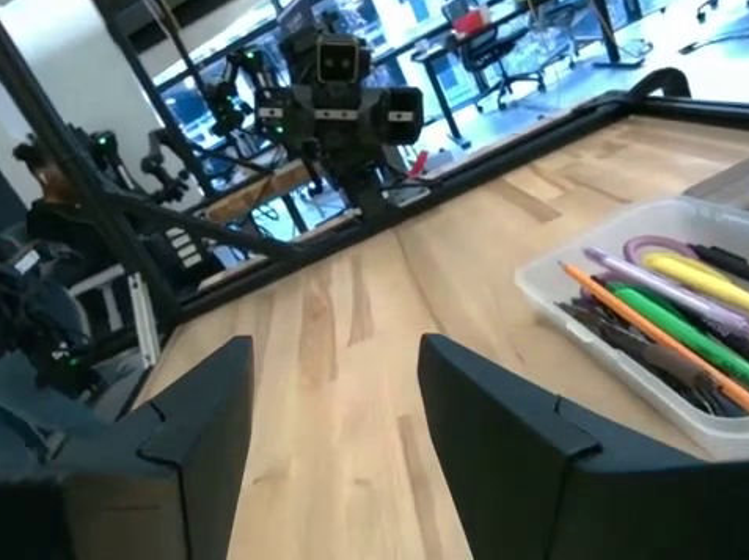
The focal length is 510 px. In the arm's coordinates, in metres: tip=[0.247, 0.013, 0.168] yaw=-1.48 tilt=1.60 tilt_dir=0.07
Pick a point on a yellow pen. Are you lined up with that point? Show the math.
Yellow pen: pixel (669, 264)
Spot straight below the gripper: below the image
Gap right in the image ≈ 0.183 m
Gap up in the image ≈ 0.227 m
Image right, in the arm's axes = (cos(yaw), sin(yaw)) = (cos(-1.48), sin(-1.48)) = (0.091, -0.996)
Image up, in the arm's axes = (-sin(yaw), cos(yaw)) = (0.996, 0.091)
Move = gap right * image right + gap up * image up = 0.183 * (0.091, -0.996) + 0.227 * (0.996, 0.091) = (0.243, -0.162) m
Goal = tip + move = (0.247, 0.013) + (0.243, -0.162) = (0.490, -0.149) m
Distance to move = sqrt(0.243^2 + (-0.162)^2) = 0.292 m
Lined up (within 0.02 m)? 0.292 >= 0.02, so no
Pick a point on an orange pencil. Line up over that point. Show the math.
Orange pencil: pixel (735, 392)
Spot straight below the gripper: below the image
Gap right in the image ≈ 0.139 m
Gap up in the image ≈ 0.122 m
Image right, in the arm's axes = (cos(yaw), sin(yaw)) = (cos(-1.48), sin(-1.48)) = (0.091, -0.996)
Image up, in the arm's axes = (-sin(yaw), cos(yaw)) = (0.996, 0.091)
Move = gap right * image right + gap up * image up = 0.139 * (0.091, -0.996) + 0.122 * (0.996, 0.091) = (0.134, -0.127) m
Goal = tip + move = (0.247, 0.013) + (0.134, -0.127) = (0.381, -0.114) m
Distance to move = sqrt(0.134^2 + (-0.127)^2) = 0.185 m
Lined up before moving (within 0.02 m)? 0.185 >= 0.02, so no
